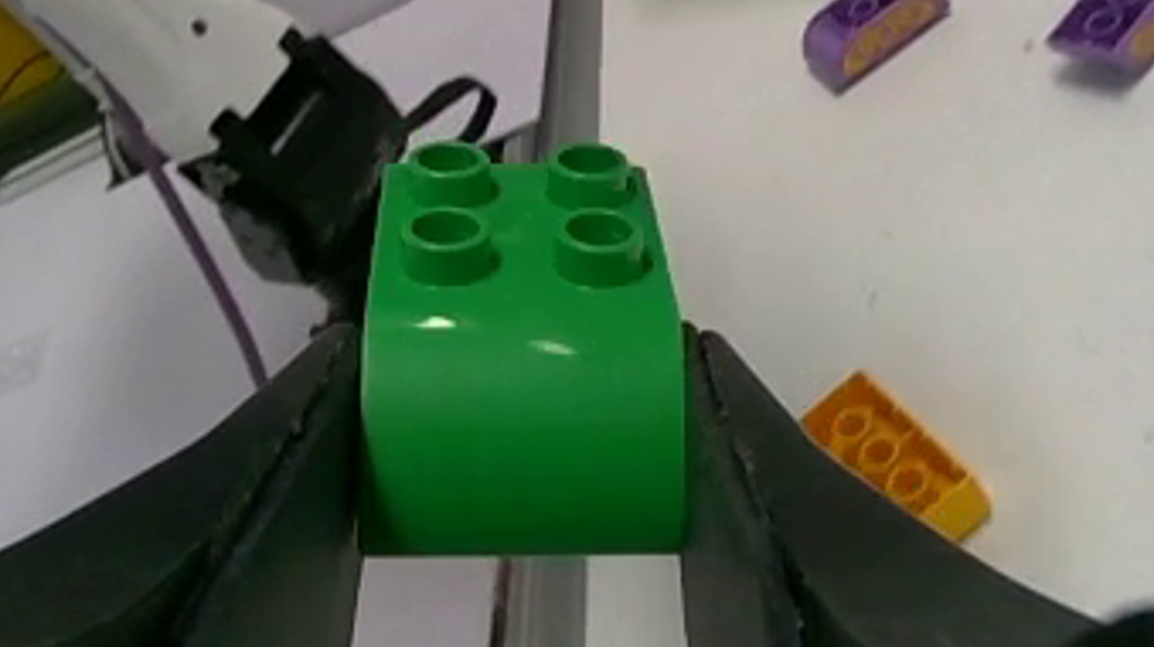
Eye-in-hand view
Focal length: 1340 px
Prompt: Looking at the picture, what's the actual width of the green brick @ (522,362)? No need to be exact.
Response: 3cm.

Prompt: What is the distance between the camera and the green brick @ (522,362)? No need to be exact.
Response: 13cm.

